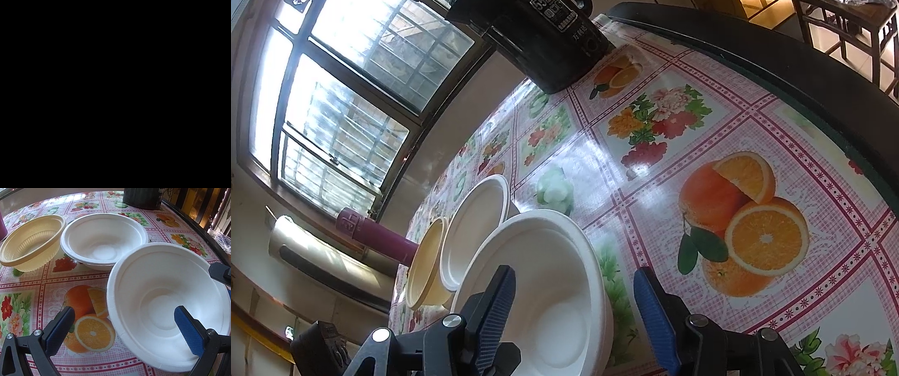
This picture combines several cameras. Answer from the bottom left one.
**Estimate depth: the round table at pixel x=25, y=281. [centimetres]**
about 16.1 centimetres

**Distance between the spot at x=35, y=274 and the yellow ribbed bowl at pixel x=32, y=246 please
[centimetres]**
about 8.7 centimetres

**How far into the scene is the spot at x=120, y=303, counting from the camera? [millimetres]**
about 110 millimetres

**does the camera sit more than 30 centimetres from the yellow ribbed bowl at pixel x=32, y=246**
nope

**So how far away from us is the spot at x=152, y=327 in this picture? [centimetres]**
about 13.6 centimetres

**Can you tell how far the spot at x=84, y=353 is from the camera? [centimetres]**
about 11.6 centimetres

